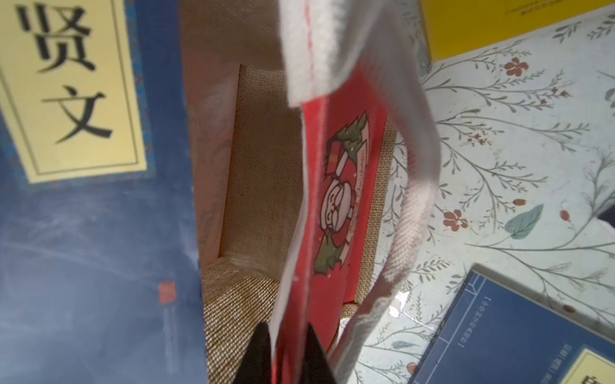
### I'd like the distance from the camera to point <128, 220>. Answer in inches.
2.8 inches

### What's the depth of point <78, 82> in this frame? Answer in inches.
2.2 inches

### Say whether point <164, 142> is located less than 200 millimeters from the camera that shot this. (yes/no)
yes

